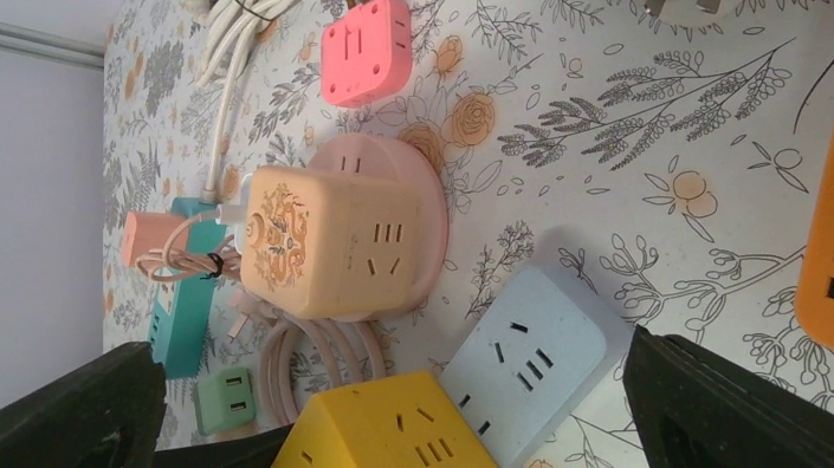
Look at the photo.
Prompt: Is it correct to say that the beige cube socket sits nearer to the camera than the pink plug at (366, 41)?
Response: yes

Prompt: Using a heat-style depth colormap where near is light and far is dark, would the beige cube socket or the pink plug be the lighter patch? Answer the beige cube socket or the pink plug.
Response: the beige cube socket

